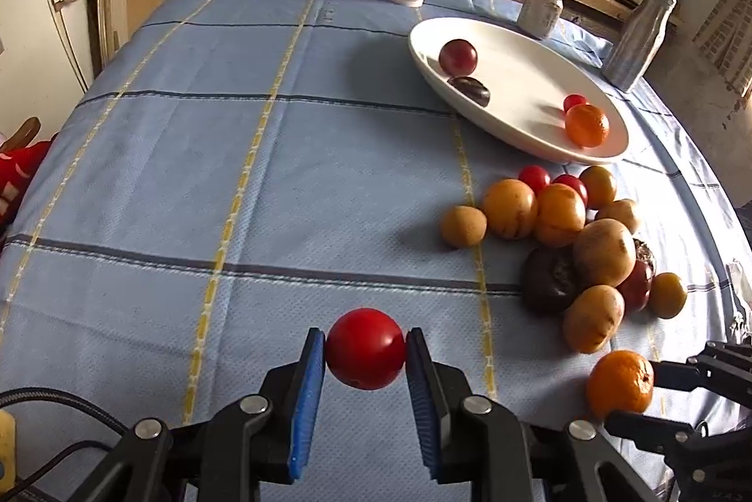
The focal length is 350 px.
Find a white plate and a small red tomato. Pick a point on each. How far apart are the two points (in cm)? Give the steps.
White plate: at (528, 79), depth ≈ 34.5 cm
Small red tomato: at (364, 349), depth ≈ 11.5 cm
Offset across the image ≈ 30.7 cm
Depth offset = 34.5 − 11.5 = 23.0 cm
Distance = √(offset across the image² + depth offset²) = √(30.7² + 23.0²) = 38.4 cm
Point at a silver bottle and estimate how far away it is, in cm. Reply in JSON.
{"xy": [629, 58], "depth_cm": 38.3}
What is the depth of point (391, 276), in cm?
20.2
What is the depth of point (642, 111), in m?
0.406
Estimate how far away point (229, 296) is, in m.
0.182
